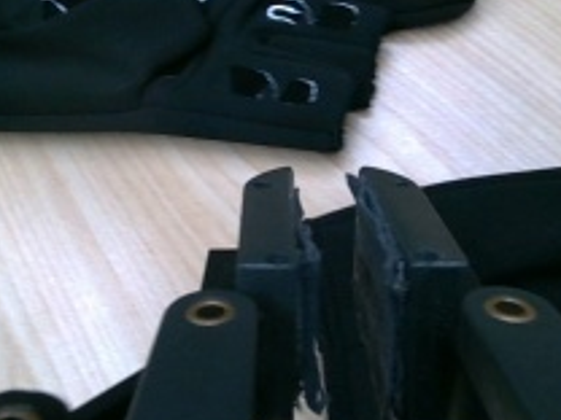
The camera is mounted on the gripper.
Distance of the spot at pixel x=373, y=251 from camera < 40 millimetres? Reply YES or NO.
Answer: NO
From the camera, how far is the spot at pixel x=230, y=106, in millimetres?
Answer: 190 millimetres
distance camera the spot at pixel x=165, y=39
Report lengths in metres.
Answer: 0.199 metres
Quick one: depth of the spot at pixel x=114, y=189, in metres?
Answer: 0.195 metres
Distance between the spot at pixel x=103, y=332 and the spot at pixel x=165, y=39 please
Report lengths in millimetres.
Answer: 99 millimetres
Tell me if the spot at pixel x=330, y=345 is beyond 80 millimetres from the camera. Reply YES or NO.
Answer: YES
